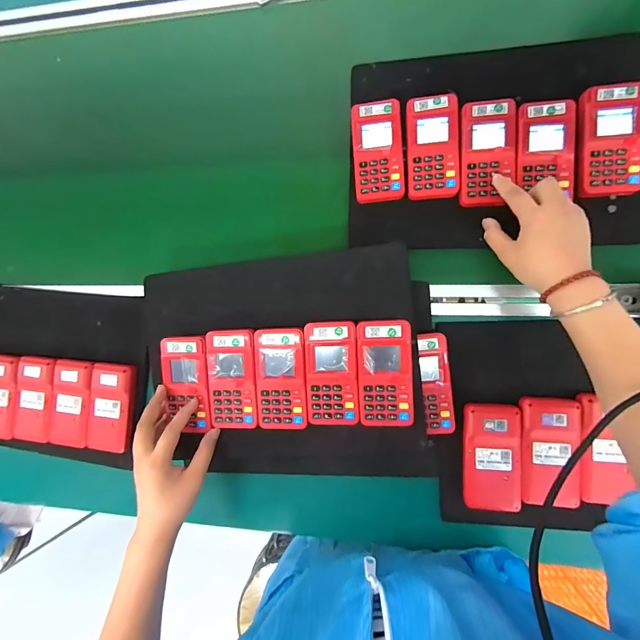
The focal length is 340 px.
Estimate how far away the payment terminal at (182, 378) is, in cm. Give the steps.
Endpoints: (181, 337), (189, 432)
Physical span ~ 12.1 cm
Apparent span = sqrt((189 - 181)**2 + (432 - 337)**2) = 95 px
Depth = focal length * physical span / apparent span = 340 * 12.1 / 95 = 43.3 cm
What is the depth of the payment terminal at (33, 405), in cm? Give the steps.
Endpoints: (36, 357), (29, 442)
Physical span ~ 12.9 cm
Apparent span = sqrt((36 - 29)**2 + (442 - 357)**2) = 85 px
Depth = focal length * physical span / apparent span = 340 * 12.9 / 85 = 51.6 cm
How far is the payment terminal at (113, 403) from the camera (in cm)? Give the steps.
Endpoints: (114, 364), (107, 452)
Physical span ~ 12.9 cm
Apparent span = sqrt((114 - 107)**2 + (452 - 364)**2) = 88 px
Depth = focal length * physical span / apparent span = 340 * 12.9 / 88 = 49.8 cm
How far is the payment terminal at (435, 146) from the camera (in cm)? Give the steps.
Endpoints: (431, 96), (434, 199)
Physical span ~ 13.2 cm
Apparent span = sqrt((434 - 431)**2 + (199 - 96)**2) = 103 px
Depth = focal length * physical span / apparent span = 340 * 13.2 / 103 = 43.6 cm
